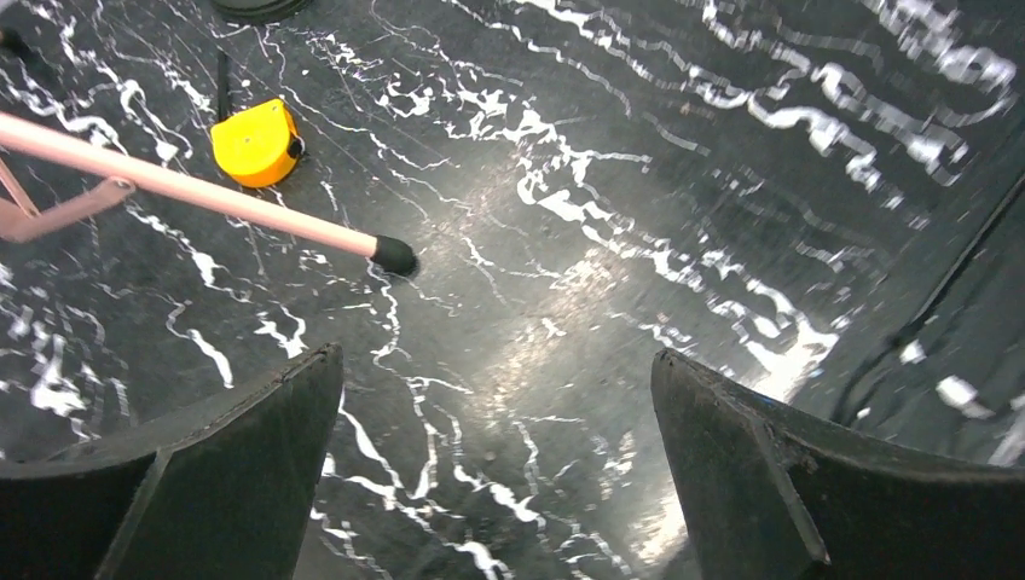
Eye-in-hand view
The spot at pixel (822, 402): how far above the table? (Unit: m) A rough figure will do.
0.00
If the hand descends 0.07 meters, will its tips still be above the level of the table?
yep
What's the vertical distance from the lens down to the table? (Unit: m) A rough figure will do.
0.32
